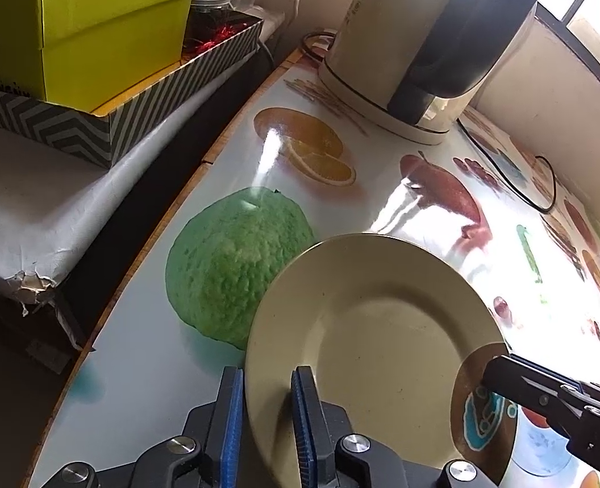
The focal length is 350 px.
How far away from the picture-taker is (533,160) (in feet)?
1.58

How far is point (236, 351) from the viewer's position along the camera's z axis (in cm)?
13.7

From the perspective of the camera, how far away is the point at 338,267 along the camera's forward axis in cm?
15.8

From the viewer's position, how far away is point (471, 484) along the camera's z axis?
5.7cm

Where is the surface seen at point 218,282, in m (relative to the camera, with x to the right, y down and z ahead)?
(-0.036, 0.017, 0.152)

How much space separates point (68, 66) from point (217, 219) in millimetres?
125

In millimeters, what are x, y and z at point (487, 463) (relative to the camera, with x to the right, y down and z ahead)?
(95, 101, 127)

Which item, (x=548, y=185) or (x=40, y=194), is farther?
(x=548, y=185)

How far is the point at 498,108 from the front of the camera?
0.47 metres

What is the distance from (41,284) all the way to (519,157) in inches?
22.39

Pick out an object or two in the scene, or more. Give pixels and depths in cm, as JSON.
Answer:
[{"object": "green boxes", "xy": [56, 32], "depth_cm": 11.8}, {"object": "cream plate", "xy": [379, 339], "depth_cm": 15.3}]

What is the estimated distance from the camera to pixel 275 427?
109 millimetres

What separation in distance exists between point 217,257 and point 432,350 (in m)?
0.12

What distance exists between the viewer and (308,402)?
0.09 m

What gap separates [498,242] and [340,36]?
8.96 inches

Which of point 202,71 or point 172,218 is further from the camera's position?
point 202,71

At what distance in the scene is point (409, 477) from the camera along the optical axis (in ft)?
0.21

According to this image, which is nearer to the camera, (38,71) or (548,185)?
(38,71)
